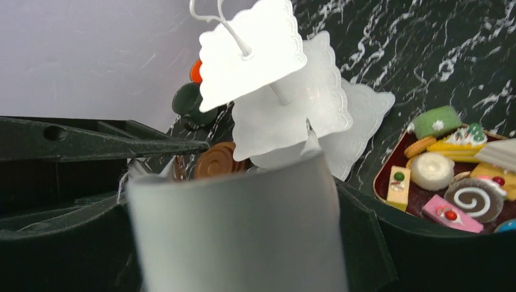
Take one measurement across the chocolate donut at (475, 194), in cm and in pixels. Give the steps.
Actual span ~ 5.1 cm
Opposite edges: (466, 213), (487, 180)
Span in pixels = sqrt((487 - 466)**2 + (213 - 180)**2) = 39 px
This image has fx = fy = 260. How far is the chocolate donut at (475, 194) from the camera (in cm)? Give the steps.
Distance = focal length * actual span / span in pixels = 260 * 5.1 / 39 = 34.0 cm
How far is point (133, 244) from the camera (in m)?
0.100
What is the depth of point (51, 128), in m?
0.136
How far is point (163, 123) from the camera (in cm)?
80.5
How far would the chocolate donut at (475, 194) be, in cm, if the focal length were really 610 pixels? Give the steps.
Distance = focal length * actual span / span in pixels = 610 * 5.1 / 39 = 79.8 cm
